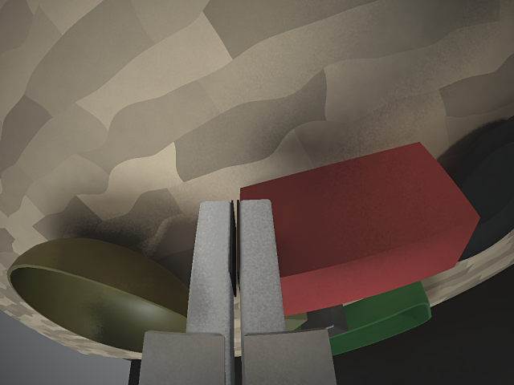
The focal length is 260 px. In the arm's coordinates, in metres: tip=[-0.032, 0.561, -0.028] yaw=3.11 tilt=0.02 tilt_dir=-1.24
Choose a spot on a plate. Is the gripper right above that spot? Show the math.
Plate: pixel (490, 188)
Spot straight below the gripper: (237, 163)
Offset right in the image ≈ 0.204 m
Offset up in the image ≈ -0.021 m
Image right, in the arm's axes = (cos(yaw), sin(yaw)) = (cos(3.11), sin(3.11)) = (-1.000, 0.032)
Image up, in the arm's axes = (-sin(yaw), cos(yaw)) = (-0.032, -1.000)
Move = offset right × image right + offset up × image up = 0.204 × (-1.000, 0.032) + (-0.021) × (-0.032, -1.000) = (-0.203, 0.028) m
New position = tip + move = (-0.032, 0.561) + (-0.203, 0.028) = (-0.235, 0.589) m
Length of the move = √((-0.203)² + 0.028²) = 0.205 m
Lined up (within 0.02 m)? 0.205 ≥ 0.02, so no
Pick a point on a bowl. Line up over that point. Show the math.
Bowl: pixel (96, 301)
Spot straight below the gripper: (237, 163)
Offset right in the image ≈ -0.164 m
Offset up in the image ≈ -0.158 m
Image right, in the arm's axes = (cos(yaw), sin(yaw)) = (cos(3.11), sin(3.11)) = (-1.000, 0.032)
Image up, in the arm's axes = (-sin(yaw), cos(yaw)) = (-0.032, -1.000)
Move = offset right × image right + offset up × image up = -0.164 × (-1.000, 0.032) + (-0.158) × (-0.032, -1.000) = (0.169, 0.153) m
New position = tip + move = (-0.032, 0.561) + (0.169, 0.153) = (0.137, 0.714) m
Length of the move = √(0.169² + 0.153²) = 0.228 m
Lined up to begin with (within 0.02 m)? 0.228 ≥ 0.02, so no
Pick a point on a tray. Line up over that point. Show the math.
Tray: pixel (379, 311)
Spot straight below the gripper: (237, 163)
Offset right in the image ≈ 0.147 m
Offset up in the image ≈ -0.185 m
Image right, in the arm's axes = (cos(yaw), sin(yaw)) = (cos(3.11), sin(3.11)) = (-1.000, 0.032)
Image up, in the arm's axes = (-sin(yaw), cos(yaw)) = (-0.032, -1.000)
Move = offset right × image right + offset up × image up = 0.147 × (-1.000, 0.032) + (-0.185) × (-0.032, -1.000) = (-0.141, 0.190) m
New position = tip + move = (-0.032, 0.561) + (-0.141, 0.190) = (-0.173, 0.751) m
Length of the move = √((-0.141)² + 0.190²) = 0.237 m
Lined up to begin with (within 0.02 m)? 0.237 ≥ 0.02, so no
